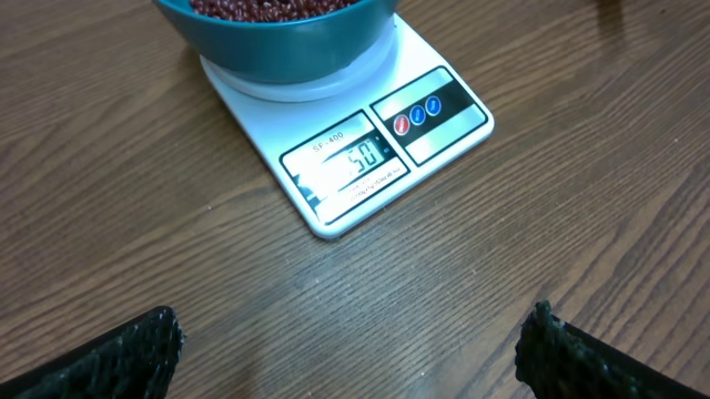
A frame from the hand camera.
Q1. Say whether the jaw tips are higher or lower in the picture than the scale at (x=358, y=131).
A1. Lower.

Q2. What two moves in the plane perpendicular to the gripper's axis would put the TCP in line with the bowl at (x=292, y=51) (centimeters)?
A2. Left by 3.3 centimeters, up by 6.0 centimeters.

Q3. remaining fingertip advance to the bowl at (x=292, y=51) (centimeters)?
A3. 13.0 centimeters.

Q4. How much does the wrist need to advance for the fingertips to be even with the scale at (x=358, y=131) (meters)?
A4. 0.167 meters.

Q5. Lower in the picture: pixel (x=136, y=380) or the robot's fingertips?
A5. Pixel (x=136, y=380).

